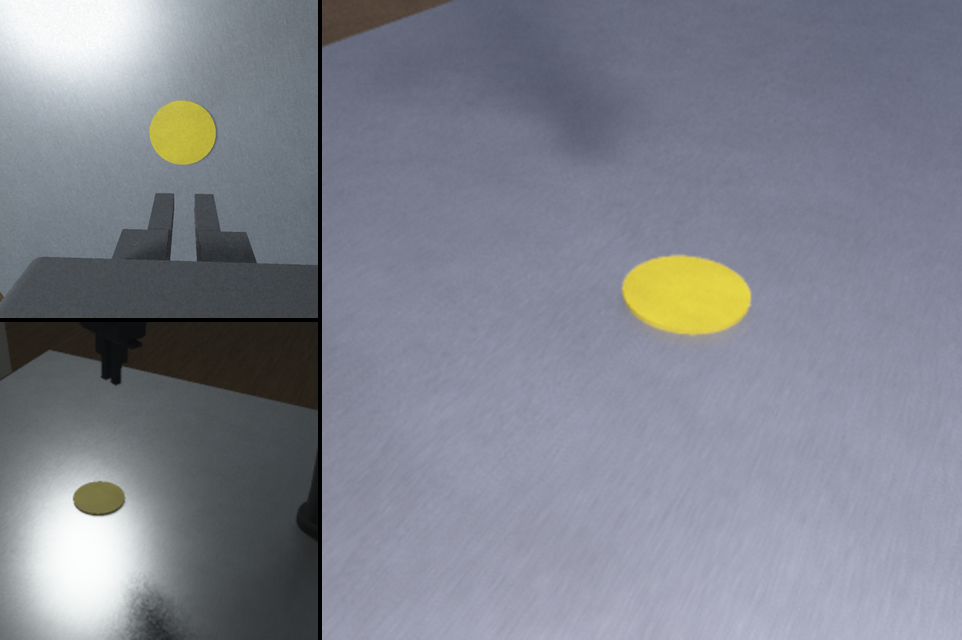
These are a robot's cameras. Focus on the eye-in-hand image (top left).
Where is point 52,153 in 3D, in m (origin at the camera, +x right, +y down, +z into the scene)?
(-0.161, -0.008, 0.417)

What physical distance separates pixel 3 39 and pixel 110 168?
219 mm

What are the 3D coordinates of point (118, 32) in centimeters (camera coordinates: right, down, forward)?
(-5.1, -15.8, 34.1)

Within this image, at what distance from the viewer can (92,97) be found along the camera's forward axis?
0.38 m

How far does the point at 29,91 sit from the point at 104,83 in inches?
4.21

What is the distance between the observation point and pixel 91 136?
398 mm

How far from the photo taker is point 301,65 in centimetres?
32.9

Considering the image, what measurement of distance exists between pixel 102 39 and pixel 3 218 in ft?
1.12

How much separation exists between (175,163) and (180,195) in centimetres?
5.6

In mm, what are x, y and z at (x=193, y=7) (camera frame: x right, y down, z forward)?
(41, -180, 321)

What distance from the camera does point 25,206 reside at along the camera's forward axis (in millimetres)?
459

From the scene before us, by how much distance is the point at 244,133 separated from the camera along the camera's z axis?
370 millimetres

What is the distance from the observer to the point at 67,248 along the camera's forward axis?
1.586ft

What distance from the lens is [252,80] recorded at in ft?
1.12

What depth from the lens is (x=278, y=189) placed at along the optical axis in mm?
395

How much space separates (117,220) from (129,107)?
189mm

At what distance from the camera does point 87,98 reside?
14.88 inches
